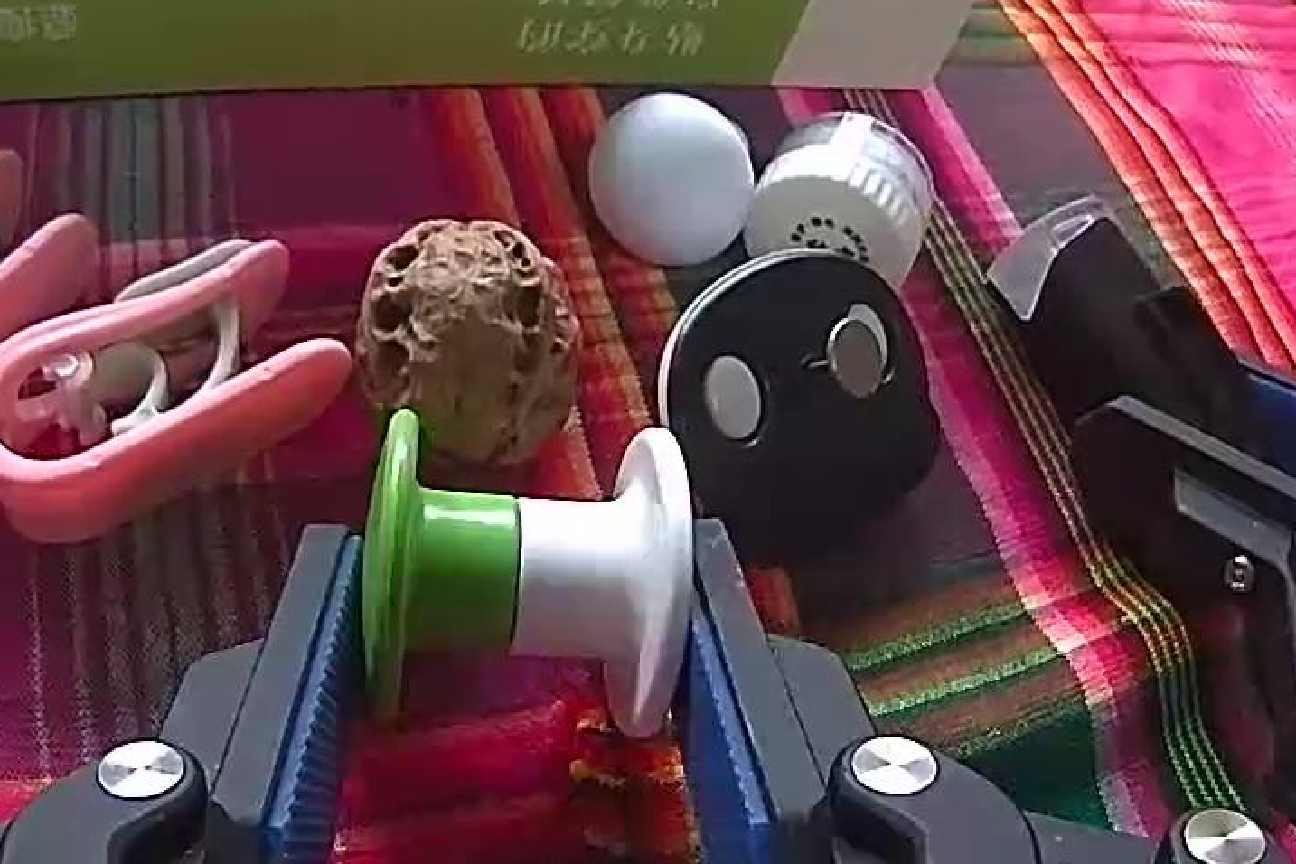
Does the white ball have a width above 10 millimeters? -> yes
In the camera's frame, what displacement brings the black disc at pixel (801, 393) to where the white ball at pixel (669, 176) is? Give left/right, up/down and forward/back. -> left: 14 millimeters, then up: 29 millimeters, then forward: 21 millimeters
Within the camera frame, is the white cap at pixel (846, 185) situated up or down from the black disc? -> up
camera fixed. does the white cap at pixel (846, 185) move left or right to get centred horizontally? -> left
